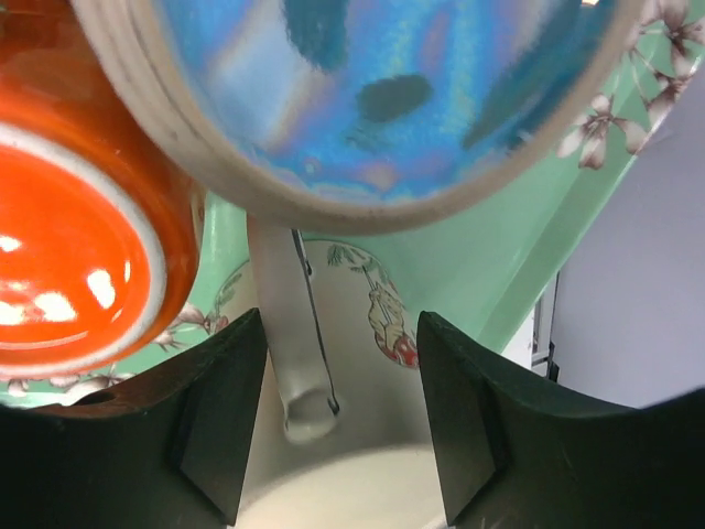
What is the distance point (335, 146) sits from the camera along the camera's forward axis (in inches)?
2.60

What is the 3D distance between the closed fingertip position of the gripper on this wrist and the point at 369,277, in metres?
0.061

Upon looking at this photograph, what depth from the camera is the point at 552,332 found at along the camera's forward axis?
0.363 meters

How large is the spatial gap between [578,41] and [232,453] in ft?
0.359

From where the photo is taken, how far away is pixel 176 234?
10.1 centimetres

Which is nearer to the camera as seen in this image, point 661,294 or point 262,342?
point 262,342

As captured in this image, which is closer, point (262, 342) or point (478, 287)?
point (262, 342)

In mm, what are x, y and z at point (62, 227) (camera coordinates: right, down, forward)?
(-62, -8, 92)

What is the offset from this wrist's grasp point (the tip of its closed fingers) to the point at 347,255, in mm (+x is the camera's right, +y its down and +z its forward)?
(2, -23, 65)

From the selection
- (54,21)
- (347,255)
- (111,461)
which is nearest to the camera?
(111,461)

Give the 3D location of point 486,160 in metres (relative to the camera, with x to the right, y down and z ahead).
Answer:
(0.023, -0.017, 0.074)

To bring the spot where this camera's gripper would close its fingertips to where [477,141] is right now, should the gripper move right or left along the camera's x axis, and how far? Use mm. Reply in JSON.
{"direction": "right", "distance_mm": 24}

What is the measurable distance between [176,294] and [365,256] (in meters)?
0.124

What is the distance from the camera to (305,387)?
13.0cm

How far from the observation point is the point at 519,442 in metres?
0.062

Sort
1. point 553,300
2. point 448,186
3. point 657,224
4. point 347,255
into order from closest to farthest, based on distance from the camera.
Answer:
1. point 448,186
2. point 347,255
3. point 657,224
4. point 553,300

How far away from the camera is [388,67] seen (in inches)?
2.43

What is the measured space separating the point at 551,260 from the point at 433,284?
6.9 cm

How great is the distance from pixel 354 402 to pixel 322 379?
1.8cm

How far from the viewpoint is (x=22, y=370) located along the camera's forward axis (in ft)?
0.363

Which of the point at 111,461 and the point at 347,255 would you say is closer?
the point at 111,461

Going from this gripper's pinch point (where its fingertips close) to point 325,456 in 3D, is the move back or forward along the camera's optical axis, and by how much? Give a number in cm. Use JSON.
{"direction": "back", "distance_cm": 2.1}

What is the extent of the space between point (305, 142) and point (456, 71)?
2.5cm

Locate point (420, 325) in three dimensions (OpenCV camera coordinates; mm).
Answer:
(23, 20, 142)

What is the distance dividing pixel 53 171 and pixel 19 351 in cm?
5.3

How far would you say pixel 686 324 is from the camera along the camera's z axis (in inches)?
9.50

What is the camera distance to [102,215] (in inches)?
3.61
